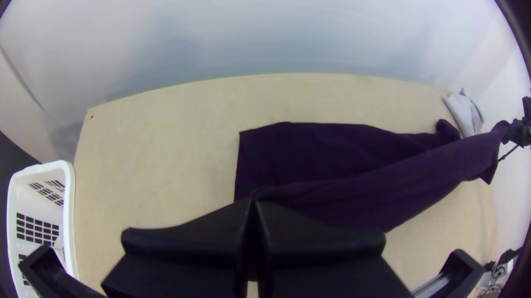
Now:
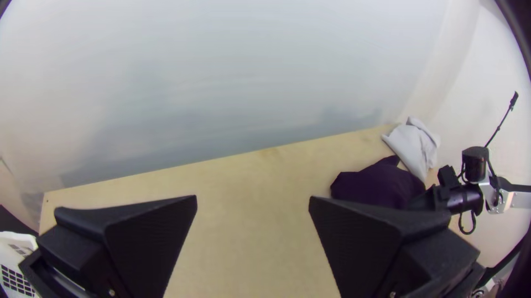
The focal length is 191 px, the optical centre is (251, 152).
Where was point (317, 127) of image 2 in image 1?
[386, 75]
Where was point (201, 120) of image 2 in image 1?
[291, 38]
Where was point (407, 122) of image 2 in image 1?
[461, 92]
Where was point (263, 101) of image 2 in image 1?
[349, 34]
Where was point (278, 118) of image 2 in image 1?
[358, 55]
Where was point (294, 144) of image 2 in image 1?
[380, 78]
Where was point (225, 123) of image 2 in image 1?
[312, 48]
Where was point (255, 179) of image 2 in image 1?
[355, 97]
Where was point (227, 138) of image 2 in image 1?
[309, 64]
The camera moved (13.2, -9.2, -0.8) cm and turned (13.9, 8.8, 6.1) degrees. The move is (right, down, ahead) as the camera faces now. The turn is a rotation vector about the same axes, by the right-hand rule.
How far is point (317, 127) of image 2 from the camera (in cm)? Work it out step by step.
In image 1: (386, 75)
Lens distortion: too large to triangulate
Depth ≈ 64.4 cm
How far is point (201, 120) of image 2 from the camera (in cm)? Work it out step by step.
In image 1: (291, 38)
Lens distortion: too large to triangulate
Depth ≈ 45.8 cm
